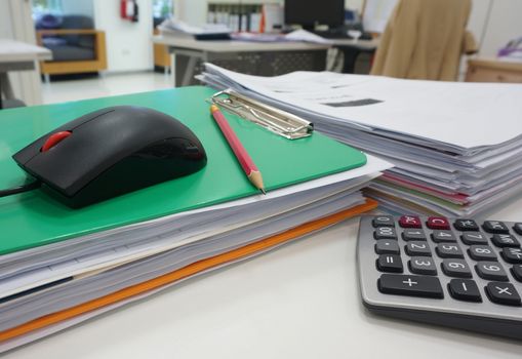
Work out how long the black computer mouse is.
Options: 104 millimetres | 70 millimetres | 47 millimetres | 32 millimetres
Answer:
104 millimetres
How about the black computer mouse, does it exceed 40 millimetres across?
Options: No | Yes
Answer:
Yes
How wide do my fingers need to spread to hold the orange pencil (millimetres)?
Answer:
7 millimetres
